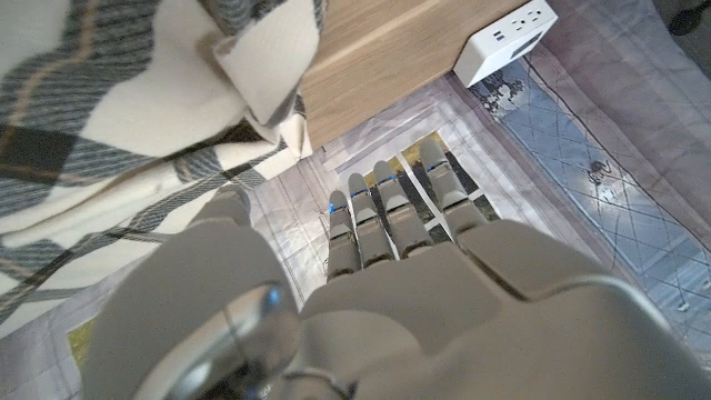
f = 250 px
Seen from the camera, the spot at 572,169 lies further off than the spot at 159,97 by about 21.5cm.
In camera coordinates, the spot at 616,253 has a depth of 36.9cm.
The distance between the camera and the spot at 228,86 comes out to 22.0cm.
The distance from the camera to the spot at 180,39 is 16.6cm.
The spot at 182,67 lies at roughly 18.2cm from the camera.
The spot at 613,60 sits 43.0cm from the camera.
